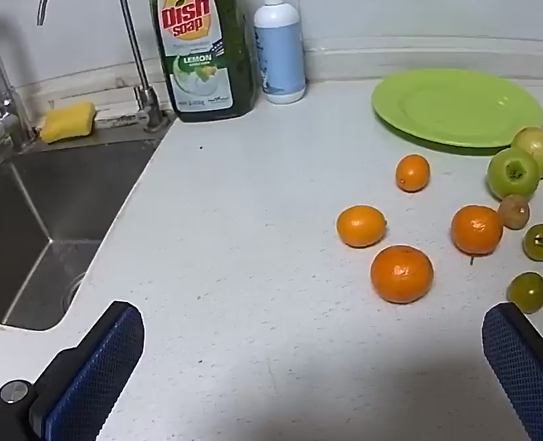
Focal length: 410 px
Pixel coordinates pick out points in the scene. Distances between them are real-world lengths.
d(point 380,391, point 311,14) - 51.5 cm.
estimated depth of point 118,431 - 22.8 cm.
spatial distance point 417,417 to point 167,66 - 47.5 cm.
